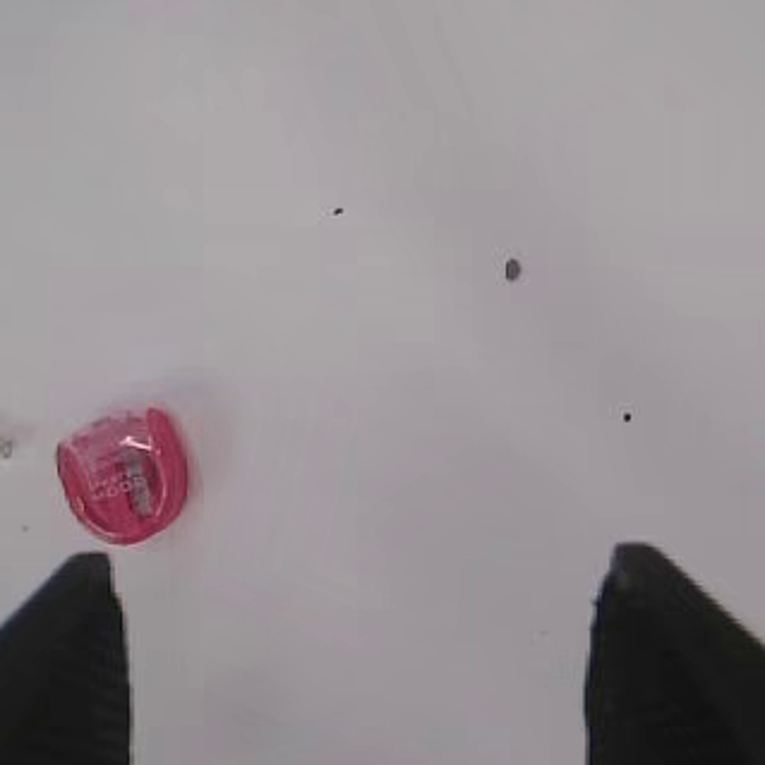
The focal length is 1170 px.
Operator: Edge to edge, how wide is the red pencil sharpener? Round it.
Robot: 0.04 metres
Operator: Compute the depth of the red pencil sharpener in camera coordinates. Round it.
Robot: 0.37 metres
